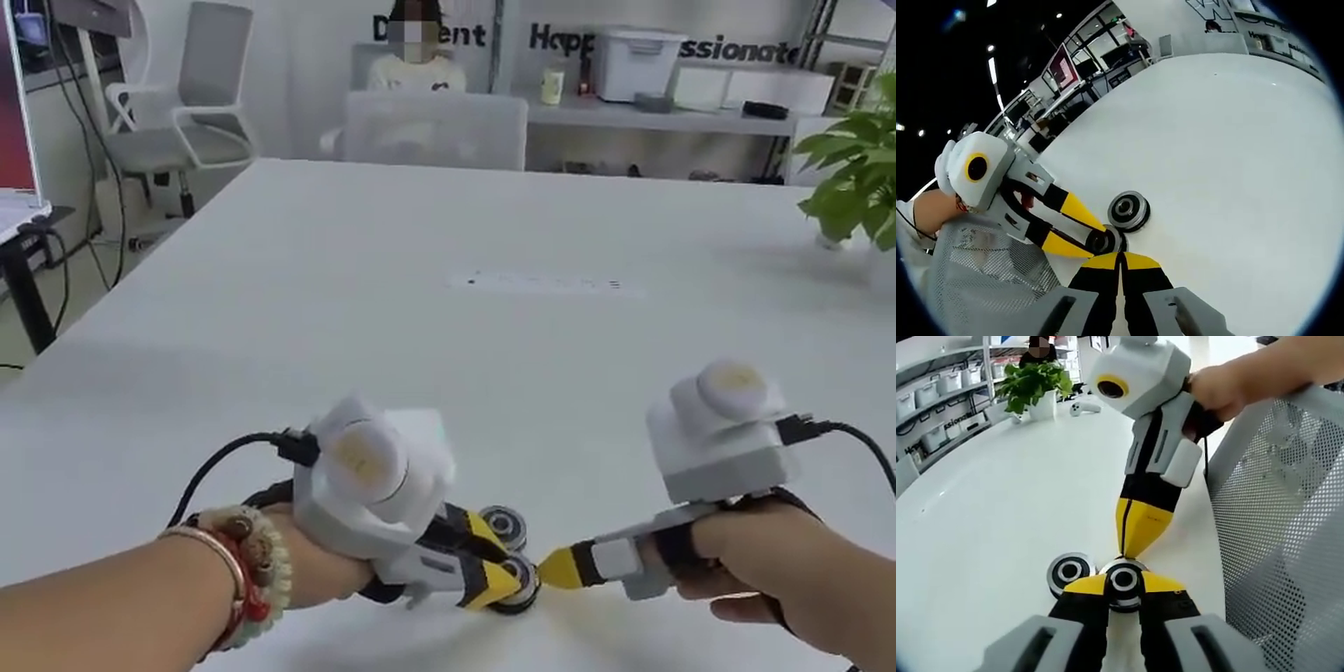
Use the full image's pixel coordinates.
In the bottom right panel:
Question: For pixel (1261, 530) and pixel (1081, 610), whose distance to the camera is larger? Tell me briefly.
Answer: Pixel (1261, 530), I'd say.

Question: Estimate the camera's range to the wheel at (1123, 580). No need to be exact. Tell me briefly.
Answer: Looks like 131 mm.

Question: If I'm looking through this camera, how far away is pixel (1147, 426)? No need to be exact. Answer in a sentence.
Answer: Its depth is about 155 mm.

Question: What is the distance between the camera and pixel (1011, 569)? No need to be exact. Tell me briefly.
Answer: Depth: 159 mm.

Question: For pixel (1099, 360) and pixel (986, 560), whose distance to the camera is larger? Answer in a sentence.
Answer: The more distant is pixel (986, 560).

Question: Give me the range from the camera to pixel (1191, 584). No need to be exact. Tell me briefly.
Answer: Roughly 136 mm from the viewpoint.

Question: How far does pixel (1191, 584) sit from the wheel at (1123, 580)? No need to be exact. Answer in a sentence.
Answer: They're about 58 mm apart.

